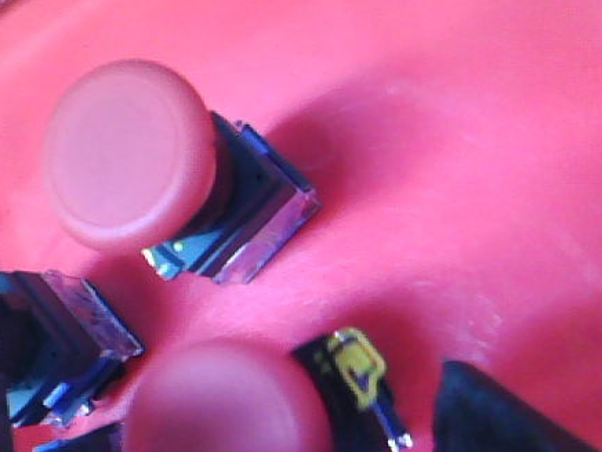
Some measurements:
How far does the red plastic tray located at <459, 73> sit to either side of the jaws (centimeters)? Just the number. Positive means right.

6

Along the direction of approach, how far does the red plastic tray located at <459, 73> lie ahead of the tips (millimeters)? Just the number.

93

